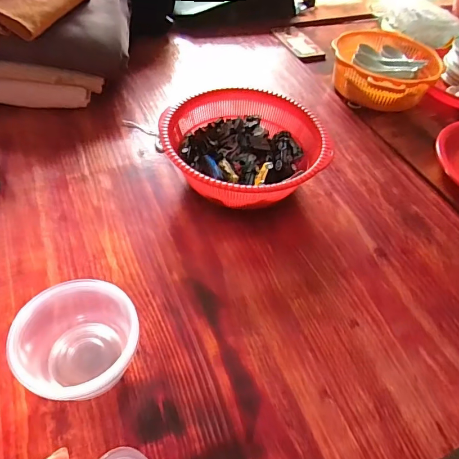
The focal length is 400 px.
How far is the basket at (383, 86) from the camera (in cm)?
83.9
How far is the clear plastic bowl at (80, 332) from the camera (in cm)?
40.1
